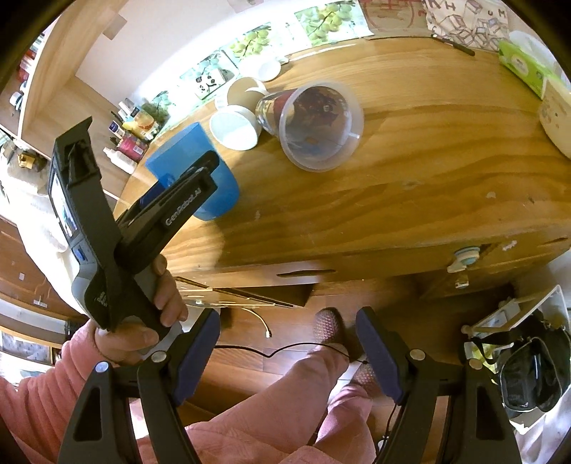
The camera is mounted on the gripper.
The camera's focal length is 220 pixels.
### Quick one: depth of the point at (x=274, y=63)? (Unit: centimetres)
30.7 cm.

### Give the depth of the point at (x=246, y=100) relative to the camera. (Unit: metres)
0.239 m.

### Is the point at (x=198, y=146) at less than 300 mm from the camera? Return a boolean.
True

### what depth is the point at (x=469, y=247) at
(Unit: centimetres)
14.6 cm.

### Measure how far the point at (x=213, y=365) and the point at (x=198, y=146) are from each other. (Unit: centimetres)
115.5 cm.

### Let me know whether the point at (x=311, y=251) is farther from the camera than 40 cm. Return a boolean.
False

